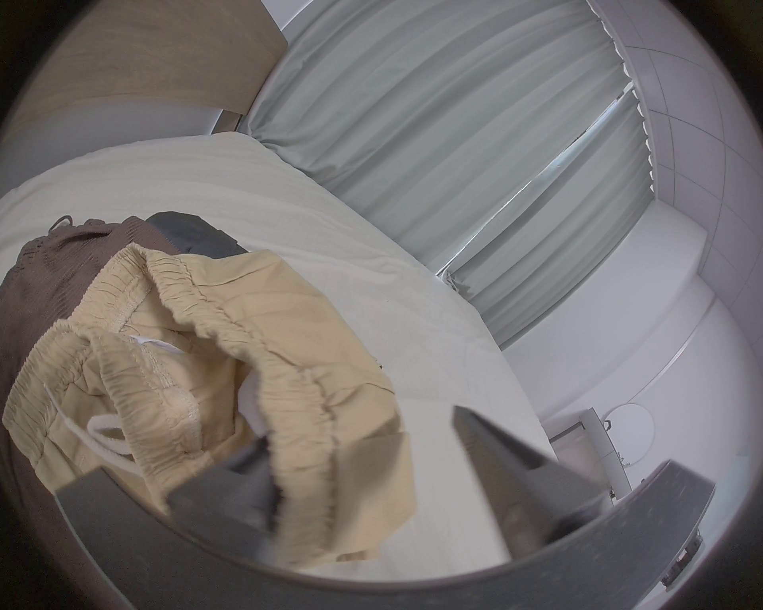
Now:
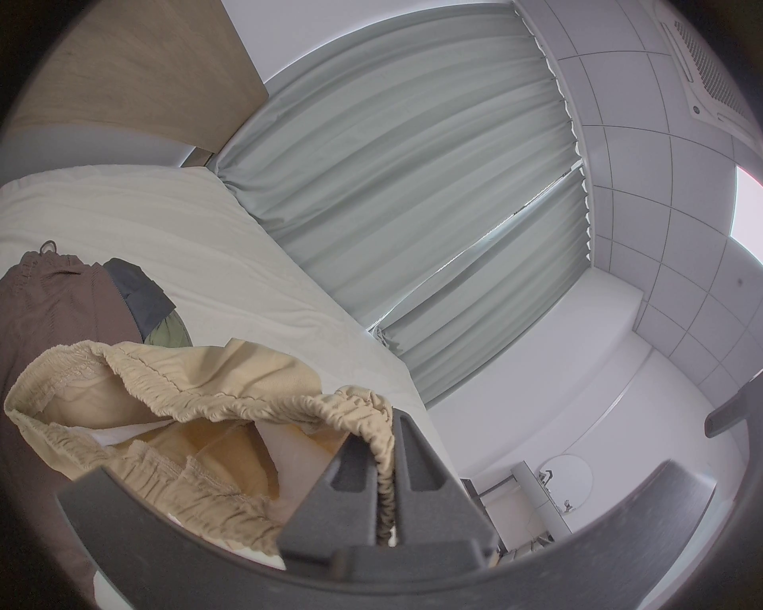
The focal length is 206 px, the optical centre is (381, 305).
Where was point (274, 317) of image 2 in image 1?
[359, 264]
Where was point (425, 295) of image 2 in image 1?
[494, 232]
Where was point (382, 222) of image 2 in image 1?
[443, 155]
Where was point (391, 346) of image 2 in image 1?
[461, 291]
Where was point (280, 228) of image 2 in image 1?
[333, 177]
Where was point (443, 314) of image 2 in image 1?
[514, 252]
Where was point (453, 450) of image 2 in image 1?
[522, 396]
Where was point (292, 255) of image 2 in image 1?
[351, 204]
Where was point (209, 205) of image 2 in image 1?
[255, 161]
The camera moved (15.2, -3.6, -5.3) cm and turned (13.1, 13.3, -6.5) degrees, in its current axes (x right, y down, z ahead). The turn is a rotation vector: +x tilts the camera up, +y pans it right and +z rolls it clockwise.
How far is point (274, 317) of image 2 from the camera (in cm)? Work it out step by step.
In image 1: (359, 264)
Lens distortion: too large to triangulate
Estimated depth: about 60.5 cm
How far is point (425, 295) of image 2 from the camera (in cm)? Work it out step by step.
In image 1: (494, 232)
Lens distortion: too large to triangulate
Estimated depth: about 147.2 cm
